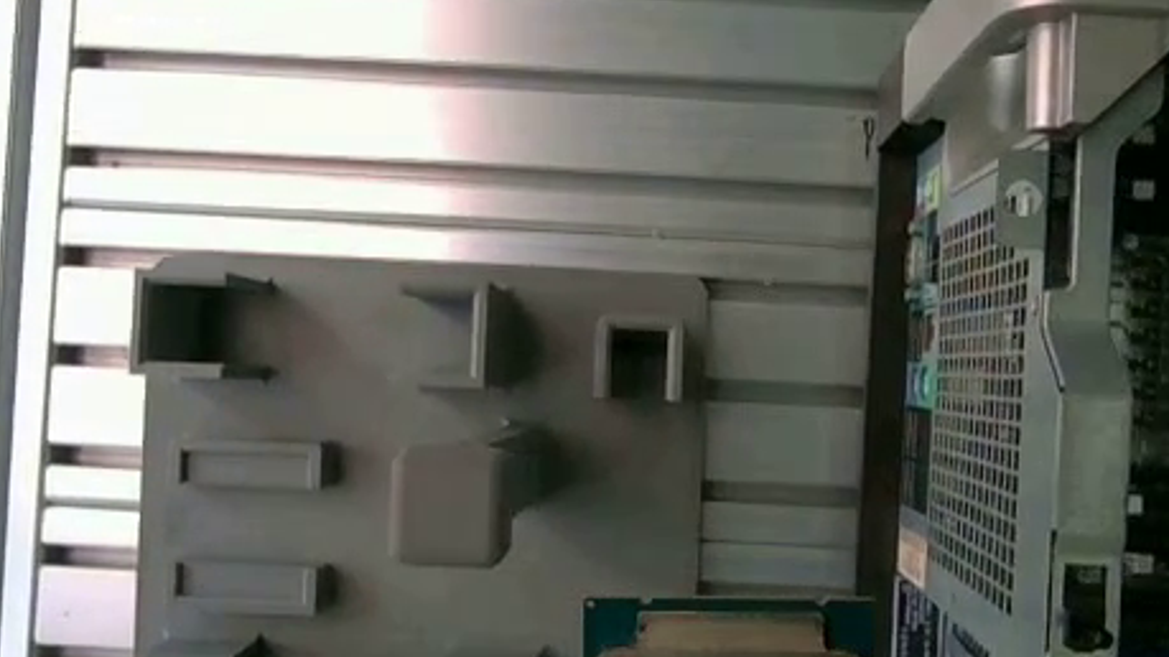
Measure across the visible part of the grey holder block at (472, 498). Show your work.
Real span ≈ 3.1 cm
Opposite edges: (472, 441), (472, 566)
Apparent span = 566 − 441 = 125 px
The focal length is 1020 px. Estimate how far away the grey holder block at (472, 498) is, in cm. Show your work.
Depth = focal length × real span / apparent span = 1020 × 3.1 / 125 = 25.3 cm
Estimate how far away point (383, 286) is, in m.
0.40
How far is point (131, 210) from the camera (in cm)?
40.5
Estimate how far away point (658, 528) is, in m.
0.39
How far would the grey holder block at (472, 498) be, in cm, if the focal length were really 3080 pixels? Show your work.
Depth = focal length × real span / apparent span = 3080 × 3.1 / 125 = 76.4 cm
